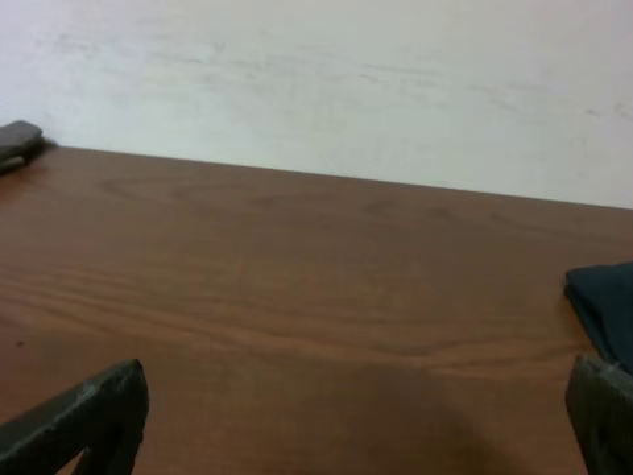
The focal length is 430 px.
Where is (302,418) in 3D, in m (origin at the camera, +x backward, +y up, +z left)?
(-0.278, -0.117, 0.008)

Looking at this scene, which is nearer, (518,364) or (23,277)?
(518,364)

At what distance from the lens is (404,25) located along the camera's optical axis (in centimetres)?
50.3

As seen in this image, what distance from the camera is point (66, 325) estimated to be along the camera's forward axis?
34.1cm

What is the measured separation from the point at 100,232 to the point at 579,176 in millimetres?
600

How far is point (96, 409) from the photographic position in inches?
3.28

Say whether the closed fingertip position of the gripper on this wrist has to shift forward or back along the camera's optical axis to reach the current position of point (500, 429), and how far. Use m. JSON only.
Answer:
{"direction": "forward", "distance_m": 0.178}

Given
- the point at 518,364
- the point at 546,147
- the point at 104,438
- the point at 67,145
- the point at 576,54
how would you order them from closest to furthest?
the point at 104,438 < the point at 518,364 < the point at 576,54 < the point at 546,147 < the point at 67,145

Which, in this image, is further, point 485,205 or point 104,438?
point 485,205

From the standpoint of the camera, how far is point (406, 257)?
44.3 centimetres

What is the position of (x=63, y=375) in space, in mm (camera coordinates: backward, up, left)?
(-300, -92, 168)

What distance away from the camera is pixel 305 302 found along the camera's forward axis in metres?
0.376

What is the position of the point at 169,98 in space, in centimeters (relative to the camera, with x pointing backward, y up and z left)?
(-57.9, 18.3, 19.2)

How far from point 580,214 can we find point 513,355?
328 mm

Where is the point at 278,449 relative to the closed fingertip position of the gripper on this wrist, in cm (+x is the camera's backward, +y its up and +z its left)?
(-16.5, -9.3, 3.0)

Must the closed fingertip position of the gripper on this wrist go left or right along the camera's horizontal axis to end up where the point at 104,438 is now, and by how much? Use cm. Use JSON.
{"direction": "left", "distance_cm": 5.0}

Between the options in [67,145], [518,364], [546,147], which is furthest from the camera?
[67,145]

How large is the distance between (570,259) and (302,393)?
34.6cm

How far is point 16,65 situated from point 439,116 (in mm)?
559

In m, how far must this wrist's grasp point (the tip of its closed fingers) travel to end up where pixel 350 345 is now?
0.246

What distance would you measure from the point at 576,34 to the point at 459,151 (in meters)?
0.191

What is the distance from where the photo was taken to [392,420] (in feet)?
0.913

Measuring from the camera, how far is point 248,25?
522mm

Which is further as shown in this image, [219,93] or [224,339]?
[219,93]

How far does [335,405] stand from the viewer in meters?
0.287

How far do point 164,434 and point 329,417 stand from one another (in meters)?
0.101

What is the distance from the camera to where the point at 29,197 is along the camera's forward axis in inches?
20.00
